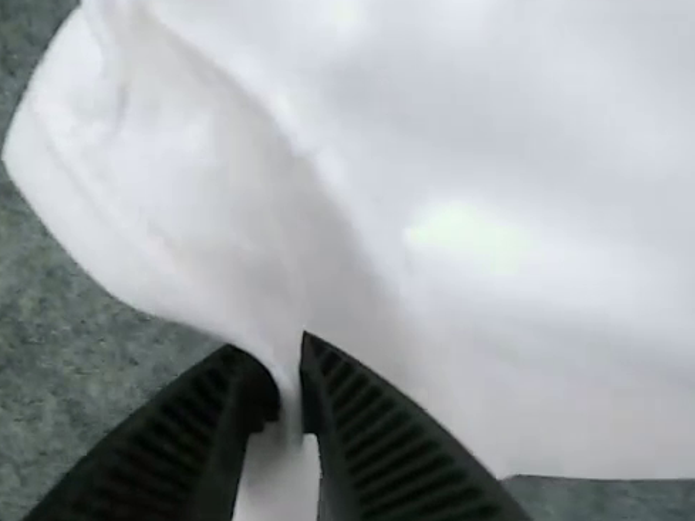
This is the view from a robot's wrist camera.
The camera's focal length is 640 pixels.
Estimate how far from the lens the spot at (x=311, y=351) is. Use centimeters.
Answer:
12 cm from the camera.
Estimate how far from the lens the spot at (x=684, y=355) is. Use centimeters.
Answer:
15 cm from the camera.
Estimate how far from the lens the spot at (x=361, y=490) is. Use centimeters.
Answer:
9 cm from the camera.
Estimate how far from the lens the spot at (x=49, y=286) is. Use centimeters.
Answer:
16 cm from the camera.
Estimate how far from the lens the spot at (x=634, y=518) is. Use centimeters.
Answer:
18 cm from the camera.
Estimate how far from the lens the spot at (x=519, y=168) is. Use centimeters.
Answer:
14 cm from the camera.
